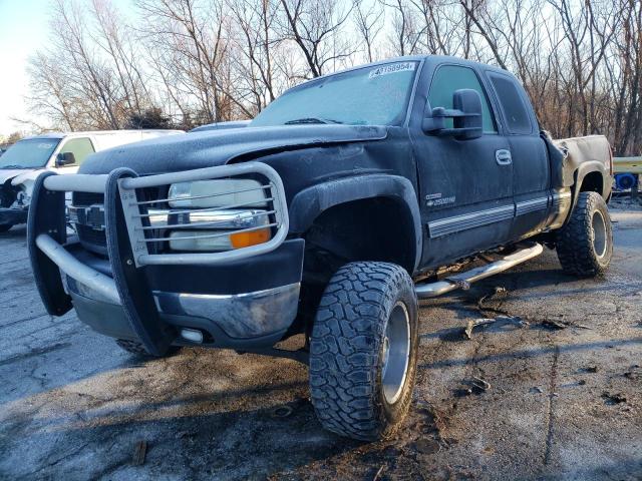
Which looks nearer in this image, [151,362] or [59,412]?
[59,412]

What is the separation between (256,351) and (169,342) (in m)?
0.50

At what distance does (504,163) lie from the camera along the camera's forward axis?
12.2 feet

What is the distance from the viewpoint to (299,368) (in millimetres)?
3289

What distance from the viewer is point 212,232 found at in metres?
2.04

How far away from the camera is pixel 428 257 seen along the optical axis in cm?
308

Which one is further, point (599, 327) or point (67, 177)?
point (599, 327)

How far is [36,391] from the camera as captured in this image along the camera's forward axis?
3.15 metres

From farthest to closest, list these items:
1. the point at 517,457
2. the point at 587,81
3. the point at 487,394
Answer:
the point at 587,81, the point at 487,394, the point at 517,457

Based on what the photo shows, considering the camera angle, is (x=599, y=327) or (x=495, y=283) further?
(x=495, y=283)

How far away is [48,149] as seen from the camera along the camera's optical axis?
10.3 m

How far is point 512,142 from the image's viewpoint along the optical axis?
154 inches

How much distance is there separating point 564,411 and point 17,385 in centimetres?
325

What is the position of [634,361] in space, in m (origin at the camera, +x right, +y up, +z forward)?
(1.87, -0.72, 3.02)

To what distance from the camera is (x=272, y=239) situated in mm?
1929

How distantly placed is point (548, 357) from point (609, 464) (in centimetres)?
111

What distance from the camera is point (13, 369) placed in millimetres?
3510

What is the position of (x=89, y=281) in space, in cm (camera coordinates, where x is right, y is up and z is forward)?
(-101, -18, 222)

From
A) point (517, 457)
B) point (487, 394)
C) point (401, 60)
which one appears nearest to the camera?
point (517, 457)

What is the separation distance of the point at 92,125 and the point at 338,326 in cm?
2904

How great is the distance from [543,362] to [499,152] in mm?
1505

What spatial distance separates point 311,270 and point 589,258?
3.19m

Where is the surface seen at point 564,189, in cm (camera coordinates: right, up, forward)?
(218, 45, 454)
